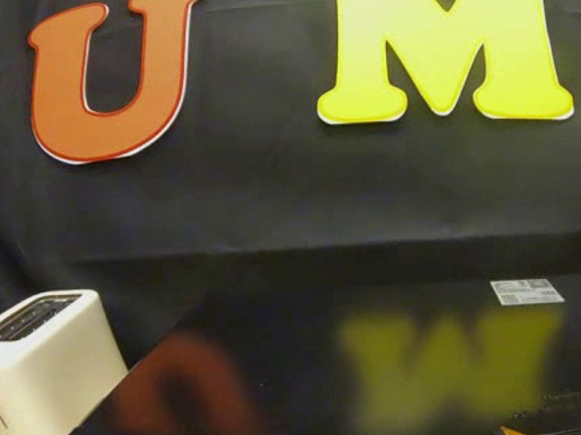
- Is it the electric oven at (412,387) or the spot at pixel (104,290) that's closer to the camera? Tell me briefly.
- I'd say the electric oven at (412,387).
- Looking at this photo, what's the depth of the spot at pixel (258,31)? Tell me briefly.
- The depth is 50.5 centimeters.
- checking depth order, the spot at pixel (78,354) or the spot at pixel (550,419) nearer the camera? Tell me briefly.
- That's the spot at pixel (550,419).
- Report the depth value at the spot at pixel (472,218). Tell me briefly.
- The spot at pixel (472,218) sits about 46.9 centimeters away.
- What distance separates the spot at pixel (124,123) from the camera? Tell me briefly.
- Approximately 52.8 centimeters.
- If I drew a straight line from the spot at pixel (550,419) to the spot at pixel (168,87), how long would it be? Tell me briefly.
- Just about 55.2 centimeters.
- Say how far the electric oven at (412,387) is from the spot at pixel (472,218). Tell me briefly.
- That's roughly 35.4 centimeters.
